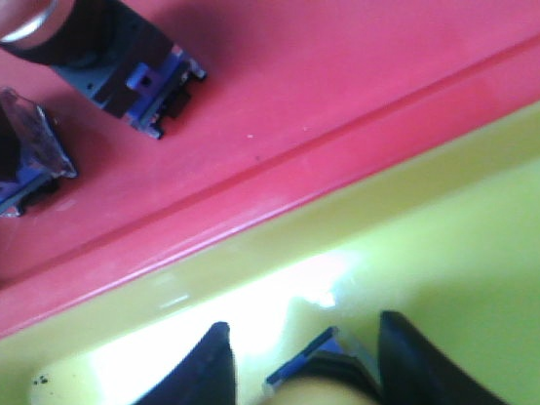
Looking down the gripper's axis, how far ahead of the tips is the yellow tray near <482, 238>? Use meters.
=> Approx. 0.045 m.
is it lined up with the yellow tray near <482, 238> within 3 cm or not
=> No.
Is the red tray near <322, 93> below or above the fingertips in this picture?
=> In the picture, the red tray near <322, 93> is above the fingertips.
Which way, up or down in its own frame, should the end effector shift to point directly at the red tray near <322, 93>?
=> Go up.
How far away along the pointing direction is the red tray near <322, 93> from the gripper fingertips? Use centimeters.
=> 7.4 cm ahead.
